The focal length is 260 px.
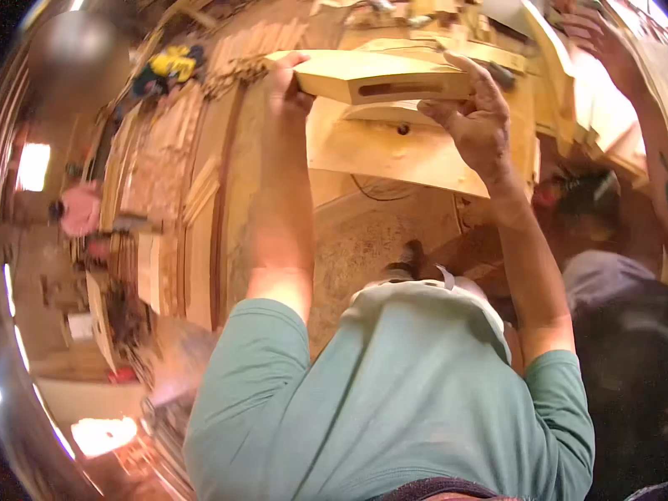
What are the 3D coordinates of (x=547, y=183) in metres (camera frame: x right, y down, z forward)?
(0.885, -0.288, 0.768)

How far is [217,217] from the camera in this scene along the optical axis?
1858 millimetres

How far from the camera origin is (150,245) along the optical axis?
192.5cm

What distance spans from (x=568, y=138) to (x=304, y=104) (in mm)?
636

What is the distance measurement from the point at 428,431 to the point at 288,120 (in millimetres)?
375

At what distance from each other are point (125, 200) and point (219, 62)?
1.51m

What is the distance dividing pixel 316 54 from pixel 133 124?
2.96m

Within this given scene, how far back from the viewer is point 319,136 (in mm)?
692

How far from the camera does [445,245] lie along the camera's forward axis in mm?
1301

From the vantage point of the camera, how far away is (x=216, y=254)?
5.944 ft

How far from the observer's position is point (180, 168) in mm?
1938

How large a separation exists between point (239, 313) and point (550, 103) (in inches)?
31.26

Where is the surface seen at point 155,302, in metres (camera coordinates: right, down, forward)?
(-1.621, 0.461, 1.869)

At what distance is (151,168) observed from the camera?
1678 mm

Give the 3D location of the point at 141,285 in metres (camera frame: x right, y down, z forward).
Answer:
(-1.957, 0.345, 2.050)

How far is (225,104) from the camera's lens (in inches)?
74.30

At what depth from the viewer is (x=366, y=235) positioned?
1442mm
